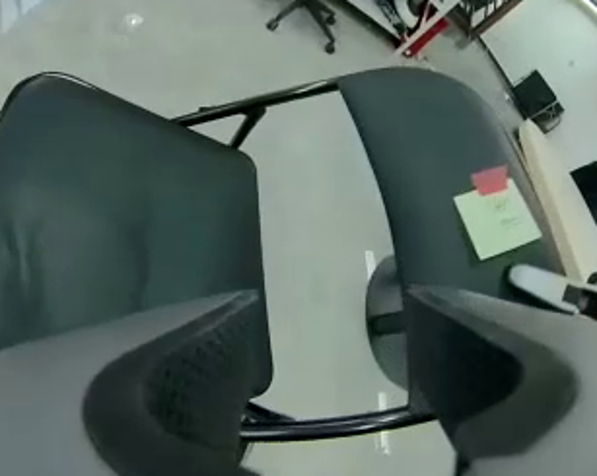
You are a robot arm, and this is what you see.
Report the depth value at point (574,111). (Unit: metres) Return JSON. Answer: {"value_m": 3.323}
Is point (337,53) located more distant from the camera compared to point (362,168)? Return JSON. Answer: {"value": true}
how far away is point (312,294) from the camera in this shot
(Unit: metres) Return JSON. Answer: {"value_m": 1.019}
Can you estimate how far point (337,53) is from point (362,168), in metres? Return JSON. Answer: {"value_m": 0.854}
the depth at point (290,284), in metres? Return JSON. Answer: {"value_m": 0.987}
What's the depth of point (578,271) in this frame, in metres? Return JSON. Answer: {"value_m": 0.382}
